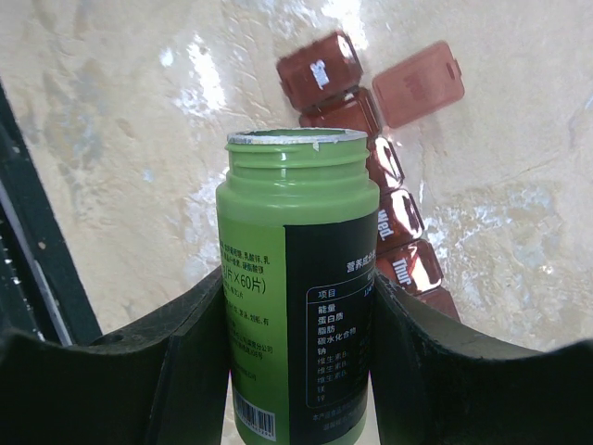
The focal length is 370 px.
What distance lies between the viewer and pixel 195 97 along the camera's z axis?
0.214 meters

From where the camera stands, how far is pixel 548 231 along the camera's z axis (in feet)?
0.675

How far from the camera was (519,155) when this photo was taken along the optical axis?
201 mm

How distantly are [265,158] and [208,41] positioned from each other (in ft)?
0.509

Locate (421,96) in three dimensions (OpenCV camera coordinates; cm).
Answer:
(5.6, -6.3, 17.3)

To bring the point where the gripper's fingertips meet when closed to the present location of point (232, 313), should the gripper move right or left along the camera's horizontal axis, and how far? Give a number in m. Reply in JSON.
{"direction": "left", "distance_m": 0.020}

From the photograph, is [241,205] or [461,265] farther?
[461,265]

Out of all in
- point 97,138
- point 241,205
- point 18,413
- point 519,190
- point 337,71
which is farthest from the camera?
point 97,138

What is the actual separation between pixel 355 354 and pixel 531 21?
0.649ft

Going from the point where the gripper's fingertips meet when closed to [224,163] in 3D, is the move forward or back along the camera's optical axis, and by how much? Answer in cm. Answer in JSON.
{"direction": "forward", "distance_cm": 6.9}

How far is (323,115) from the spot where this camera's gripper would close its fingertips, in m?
0.088

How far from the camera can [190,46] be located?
21.0cm

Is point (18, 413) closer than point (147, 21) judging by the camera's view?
Yes

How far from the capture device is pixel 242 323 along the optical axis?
4.16 inches

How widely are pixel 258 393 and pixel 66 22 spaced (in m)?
0.240

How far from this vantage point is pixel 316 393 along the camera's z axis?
106mm

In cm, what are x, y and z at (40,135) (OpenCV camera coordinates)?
(-16.7, -5.8, 22.8)

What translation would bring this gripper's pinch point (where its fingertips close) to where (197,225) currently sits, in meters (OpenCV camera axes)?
(-0.065, -0.019, 0.077)

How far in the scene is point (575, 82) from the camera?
0.632ft

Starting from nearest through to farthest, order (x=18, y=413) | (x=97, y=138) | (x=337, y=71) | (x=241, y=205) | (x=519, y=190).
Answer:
(x=18, y=413)
(x=241, y=205)
(x=337, y=71)
(x=519, y=190)
(x=97, y=138)

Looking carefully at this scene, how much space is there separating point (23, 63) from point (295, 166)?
233 mm

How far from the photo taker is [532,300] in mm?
213

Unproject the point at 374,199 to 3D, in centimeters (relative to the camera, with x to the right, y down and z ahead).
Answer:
(2.0, -0.8, 10.2)

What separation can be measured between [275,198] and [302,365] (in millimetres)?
48

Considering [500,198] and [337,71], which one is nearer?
[337,71]

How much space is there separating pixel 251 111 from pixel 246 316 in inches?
5.67

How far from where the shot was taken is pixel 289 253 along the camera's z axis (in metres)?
0.092
